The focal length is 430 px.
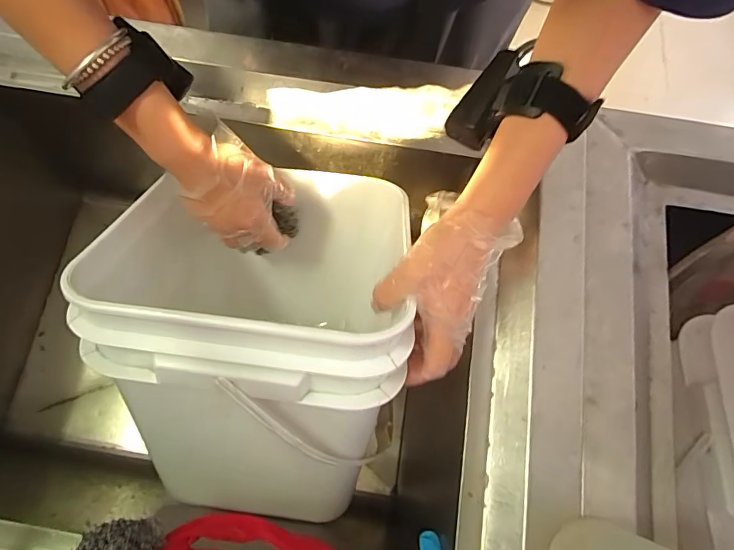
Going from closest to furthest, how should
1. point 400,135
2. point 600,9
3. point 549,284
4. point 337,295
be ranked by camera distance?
point 600,9 < point 549,284 < point 400,135 < point 337,295

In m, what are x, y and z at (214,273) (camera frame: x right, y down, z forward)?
(-0.188, -0.002, 0.514)

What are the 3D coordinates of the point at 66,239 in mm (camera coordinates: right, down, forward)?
(-444, -52, 603)

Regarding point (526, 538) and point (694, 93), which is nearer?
point (526, 538)

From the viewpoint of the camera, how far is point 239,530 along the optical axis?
12.39 inches

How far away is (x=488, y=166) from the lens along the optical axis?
30.3 centimetres

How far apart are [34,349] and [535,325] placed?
631 mm

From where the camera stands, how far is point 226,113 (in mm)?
420

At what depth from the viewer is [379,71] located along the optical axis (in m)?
0.421

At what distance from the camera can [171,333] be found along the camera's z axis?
279 mm

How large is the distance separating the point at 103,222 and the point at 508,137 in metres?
0.620

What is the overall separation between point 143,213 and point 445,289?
0.268m

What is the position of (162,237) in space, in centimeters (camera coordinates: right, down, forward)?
(-20.1, -3.7, 40.8)

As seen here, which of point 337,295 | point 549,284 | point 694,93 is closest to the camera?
point 549,284

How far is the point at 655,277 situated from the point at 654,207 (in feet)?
0.234

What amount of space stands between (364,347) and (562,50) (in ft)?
0.767

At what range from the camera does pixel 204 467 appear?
38.8cm

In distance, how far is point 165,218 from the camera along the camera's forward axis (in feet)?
1.345

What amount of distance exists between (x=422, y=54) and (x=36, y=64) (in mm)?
391

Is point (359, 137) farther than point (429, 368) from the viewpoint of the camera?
Yes

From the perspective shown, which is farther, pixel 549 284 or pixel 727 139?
pixel 727 139

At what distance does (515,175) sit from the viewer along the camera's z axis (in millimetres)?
295

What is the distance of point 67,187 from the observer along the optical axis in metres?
0.593
